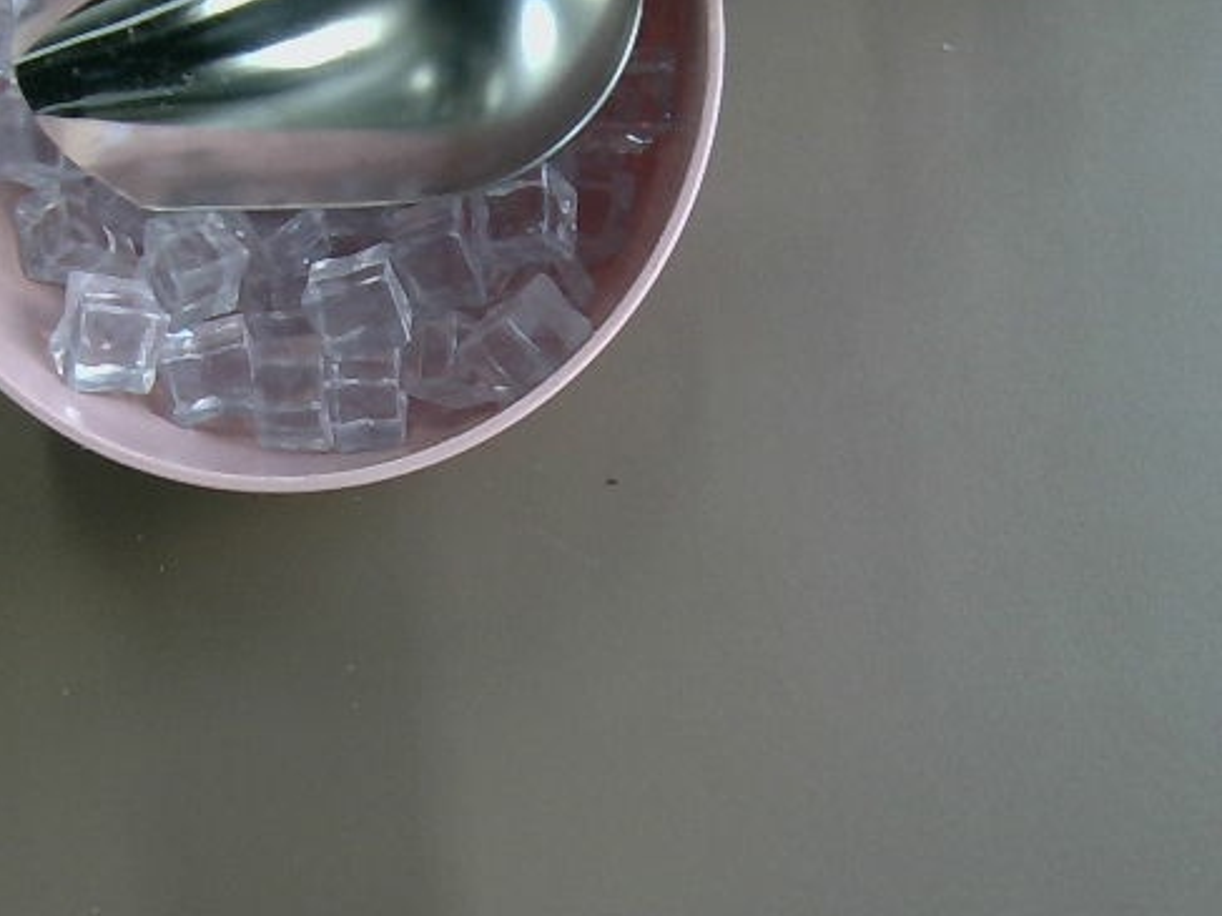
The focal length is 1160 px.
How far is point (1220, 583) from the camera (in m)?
0.345
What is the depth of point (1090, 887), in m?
0.346
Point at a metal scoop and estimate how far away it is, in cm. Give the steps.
Pixel: (196, 99)
Opposite edges: (28, 100), (603, 100)
Apparent size = 603 - 28 = 575 px
Actual size ≈ 13.8 cm
Depth = focal length · actual size / apparent size = 1160 · 13.8 / 575 = 27.8 cm
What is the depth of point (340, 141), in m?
0.270
